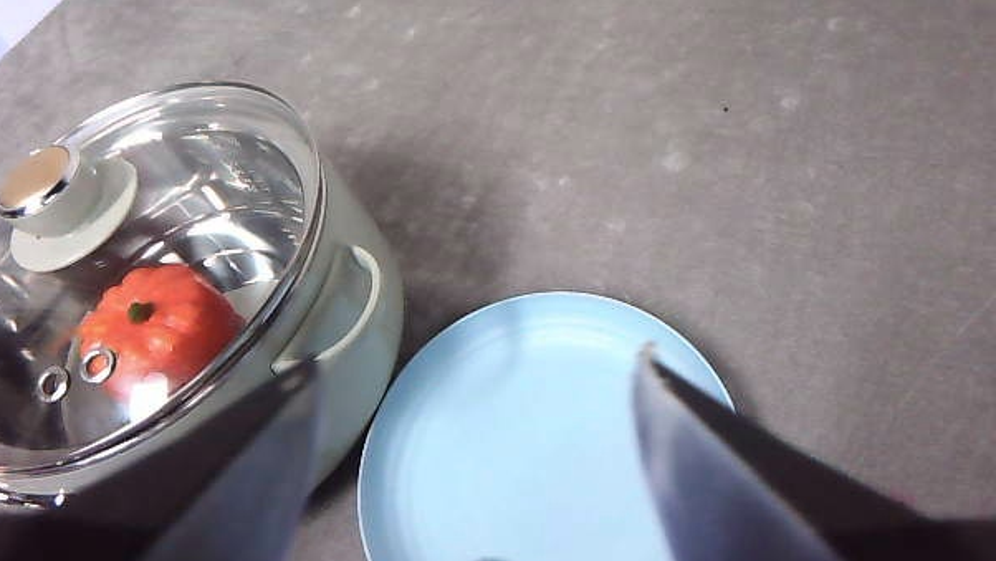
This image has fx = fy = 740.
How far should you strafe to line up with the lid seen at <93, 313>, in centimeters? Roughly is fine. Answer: 22 cm to the left
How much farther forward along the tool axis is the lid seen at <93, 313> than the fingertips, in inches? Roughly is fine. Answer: 10 in
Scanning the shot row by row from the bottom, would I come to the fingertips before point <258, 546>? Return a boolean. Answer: false
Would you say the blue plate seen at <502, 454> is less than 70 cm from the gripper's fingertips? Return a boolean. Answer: true
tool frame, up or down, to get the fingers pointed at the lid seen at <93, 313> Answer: down
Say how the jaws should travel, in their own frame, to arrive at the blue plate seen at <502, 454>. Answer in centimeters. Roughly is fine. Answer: 1 cm to the right, 19 cm down and 22 cm forward
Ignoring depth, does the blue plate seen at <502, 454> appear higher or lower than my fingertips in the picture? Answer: lower
